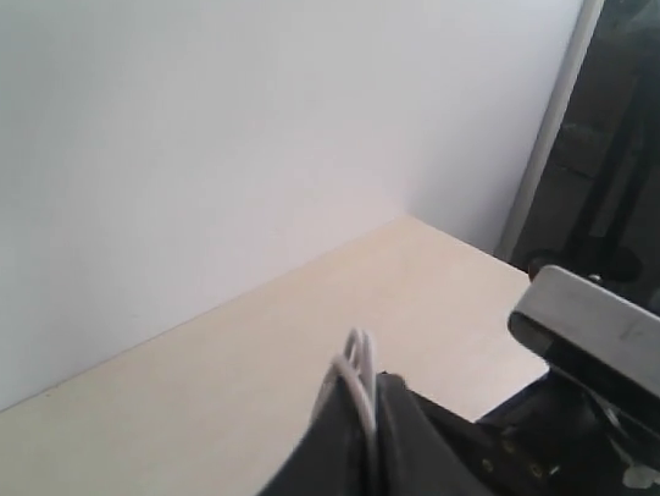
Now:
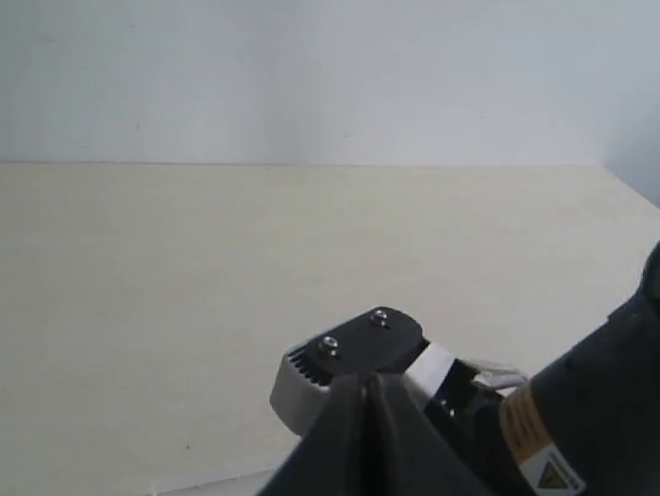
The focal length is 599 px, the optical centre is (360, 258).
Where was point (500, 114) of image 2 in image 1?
[291, 222]
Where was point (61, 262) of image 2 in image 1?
out of view
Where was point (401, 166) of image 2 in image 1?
[208, 313]
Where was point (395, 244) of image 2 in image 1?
[226, 434]
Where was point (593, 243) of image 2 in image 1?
[421, 321]
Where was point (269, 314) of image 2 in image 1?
out of view
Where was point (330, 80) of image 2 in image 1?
[88, 282]
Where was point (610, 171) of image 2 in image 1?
[413, 216]
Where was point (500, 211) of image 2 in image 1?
[325, 325]
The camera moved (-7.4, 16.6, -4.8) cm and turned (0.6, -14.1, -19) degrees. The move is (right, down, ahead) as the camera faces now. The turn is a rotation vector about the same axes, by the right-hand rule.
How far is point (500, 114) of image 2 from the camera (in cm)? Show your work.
In image 1: (291, 222)
Lens distortion: small
Without the rotation = (291, 222) rotated by (-0.6, 14.1, 19) degrees = (451, 232)
Parallax in y = 232 − 114 = 118 px
Pixels from centre = 232 − 258 = -26 px
Depth = (focal length × move down − pixels from centre × move ahead) / parallax = (599 × 16.6 − (-26) × (-4.8)) / 118 = (9943.4 − 124.8) / 118 = 9818.6 / 118 = 83.2 cm
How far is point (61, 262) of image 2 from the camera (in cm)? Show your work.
In image 1: out of view, so can't triangulate
Estimated depth ≈ 49.0 cm
